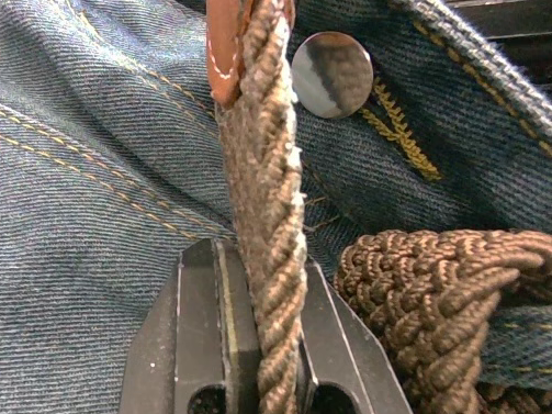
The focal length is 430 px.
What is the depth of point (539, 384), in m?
0.065
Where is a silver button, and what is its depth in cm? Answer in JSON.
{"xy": [333, 68], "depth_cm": 8.3}
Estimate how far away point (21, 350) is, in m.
0.082
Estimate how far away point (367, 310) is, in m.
0.078
